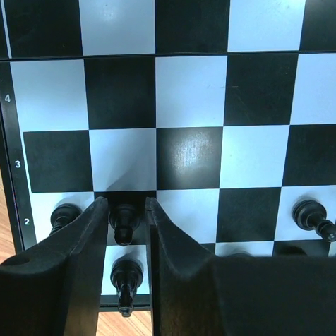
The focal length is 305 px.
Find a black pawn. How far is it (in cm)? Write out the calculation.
Location: (123, 224)
Endpoints: (119, 205), (131, 243)
Size in the image = sqrt((131 - 119)^2 + (243 - 205)^2) = 40 px
Actual size: about 1.9 cm
Depth = focal length * actual size / size in the image = 305 * 1.9 / 40 = 14.5 cm
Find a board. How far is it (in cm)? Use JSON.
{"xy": [258, 88], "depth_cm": 13.7}
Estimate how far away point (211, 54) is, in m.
0.132
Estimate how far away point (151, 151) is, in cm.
14.6
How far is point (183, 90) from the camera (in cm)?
13.7
